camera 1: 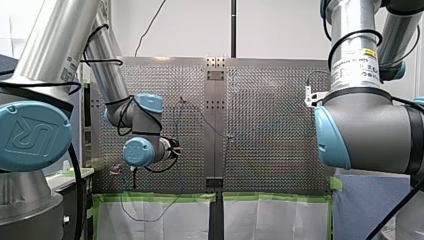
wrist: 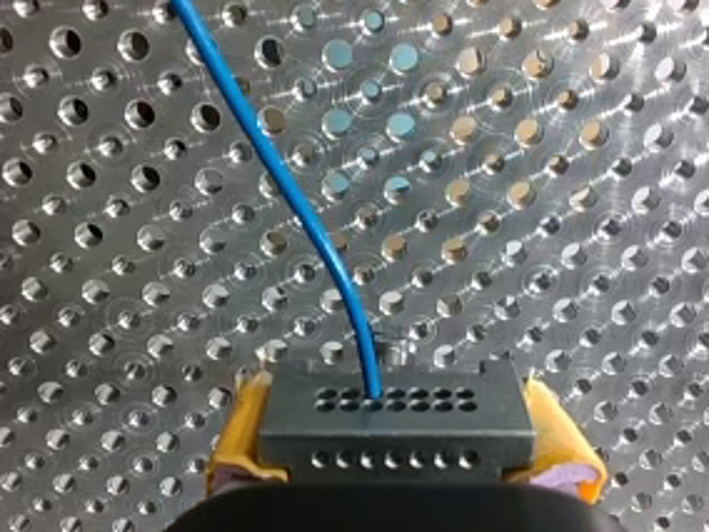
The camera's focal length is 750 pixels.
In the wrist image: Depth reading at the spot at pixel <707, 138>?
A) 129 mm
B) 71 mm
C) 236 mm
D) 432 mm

C

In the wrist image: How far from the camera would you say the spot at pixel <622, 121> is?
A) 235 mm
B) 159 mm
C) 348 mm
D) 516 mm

A

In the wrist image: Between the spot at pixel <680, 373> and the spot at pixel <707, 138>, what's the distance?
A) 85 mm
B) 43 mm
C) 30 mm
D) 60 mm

A

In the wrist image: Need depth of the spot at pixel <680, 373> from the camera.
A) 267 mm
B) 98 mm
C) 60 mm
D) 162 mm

A

